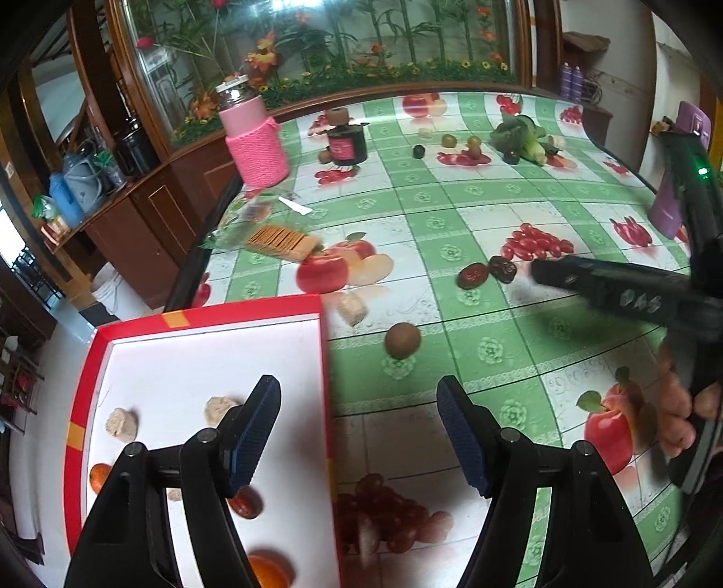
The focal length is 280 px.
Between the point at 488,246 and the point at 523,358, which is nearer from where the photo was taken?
the point at 523,358

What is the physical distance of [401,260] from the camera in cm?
24.8

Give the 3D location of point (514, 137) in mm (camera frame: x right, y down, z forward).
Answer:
(246, -265, 330)

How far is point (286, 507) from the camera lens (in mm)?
132

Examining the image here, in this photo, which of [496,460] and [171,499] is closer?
[496,460]

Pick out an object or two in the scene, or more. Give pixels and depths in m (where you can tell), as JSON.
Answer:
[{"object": "round brown fruit", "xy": [402, 340], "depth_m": 0.183}, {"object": "red tray", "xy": [319, 362]}]

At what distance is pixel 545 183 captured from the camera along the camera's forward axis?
30.1 cm

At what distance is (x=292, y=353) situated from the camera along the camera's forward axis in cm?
20.0

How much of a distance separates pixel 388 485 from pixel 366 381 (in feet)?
0.237

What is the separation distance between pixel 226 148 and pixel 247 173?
890 mm

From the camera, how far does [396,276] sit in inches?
9.32

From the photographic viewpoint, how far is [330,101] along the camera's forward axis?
904mm

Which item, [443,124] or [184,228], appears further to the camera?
[184,228]

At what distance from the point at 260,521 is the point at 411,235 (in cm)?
27.1

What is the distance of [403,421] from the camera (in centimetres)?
16.4

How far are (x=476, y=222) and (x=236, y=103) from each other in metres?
0.349

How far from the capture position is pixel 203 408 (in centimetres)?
17.6

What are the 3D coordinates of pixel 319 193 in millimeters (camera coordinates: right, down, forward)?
(-52, -149, 349)
